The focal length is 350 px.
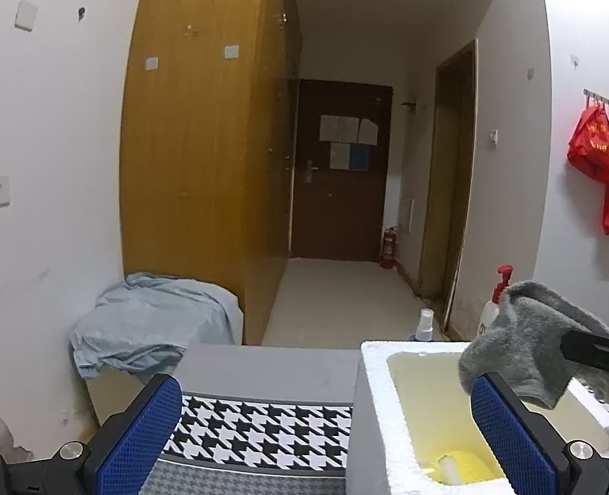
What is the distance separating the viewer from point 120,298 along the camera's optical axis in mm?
1294

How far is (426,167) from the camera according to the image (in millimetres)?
2908

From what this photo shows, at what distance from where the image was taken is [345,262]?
4.026 meters

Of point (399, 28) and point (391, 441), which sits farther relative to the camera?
point (399, 28)

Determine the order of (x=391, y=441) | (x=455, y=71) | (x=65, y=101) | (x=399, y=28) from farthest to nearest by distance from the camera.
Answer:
(x=399, y=28) → (x=455, y=71) → (x=65, y=101) → (x=391, y=441)

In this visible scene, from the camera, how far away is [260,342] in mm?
2023

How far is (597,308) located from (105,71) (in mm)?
2557

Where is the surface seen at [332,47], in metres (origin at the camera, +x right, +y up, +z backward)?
(0.288, 2.306, -3.546)

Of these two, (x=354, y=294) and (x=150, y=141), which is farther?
(x=354, y=294)

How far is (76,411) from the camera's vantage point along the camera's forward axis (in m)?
1.025

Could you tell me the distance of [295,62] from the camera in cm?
299.0

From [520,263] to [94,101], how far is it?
1.980 m

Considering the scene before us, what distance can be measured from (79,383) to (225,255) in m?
0.818

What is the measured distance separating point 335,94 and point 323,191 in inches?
44.32

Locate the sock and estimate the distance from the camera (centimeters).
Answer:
[522,350], 17.3 centimeters

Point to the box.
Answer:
(380, 475)

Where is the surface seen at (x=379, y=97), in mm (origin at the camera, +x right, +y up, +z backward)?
(828, 1715, -3656)

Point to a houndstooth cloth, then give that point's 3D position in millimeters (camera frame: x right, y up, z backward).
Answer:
[255,435], at (-62, -223, -374)

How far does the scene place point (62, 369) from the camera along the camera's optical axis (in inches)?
38.60

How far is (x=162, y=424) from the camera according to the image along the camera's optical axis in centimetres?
9.3
